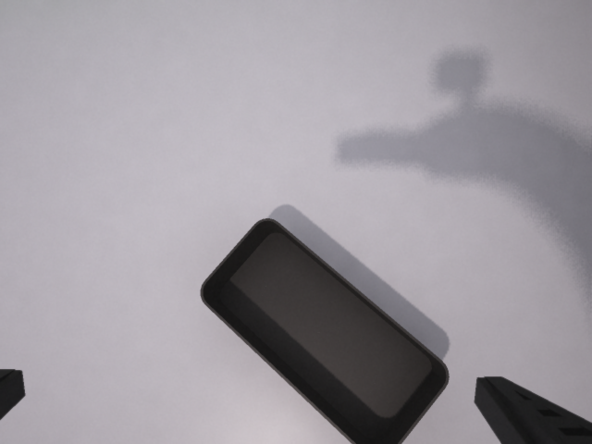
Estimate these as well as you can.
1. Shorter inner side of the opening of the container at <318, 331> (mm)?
about 111 mm
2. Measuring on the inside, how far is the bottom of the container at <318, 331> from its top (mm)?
about 68 mm
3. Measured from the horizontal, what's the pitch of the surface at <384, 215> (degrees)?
about 0 deg
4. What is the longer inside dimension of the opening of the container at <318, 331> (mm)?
about 246 mm
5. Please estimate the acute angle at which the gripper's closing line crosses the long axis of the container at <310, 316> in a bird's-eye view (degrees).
about 40 deg
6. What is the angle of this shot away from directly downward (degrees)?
about 14 deg
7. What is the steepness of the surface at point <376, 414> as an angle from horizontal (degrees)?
about 0 deg
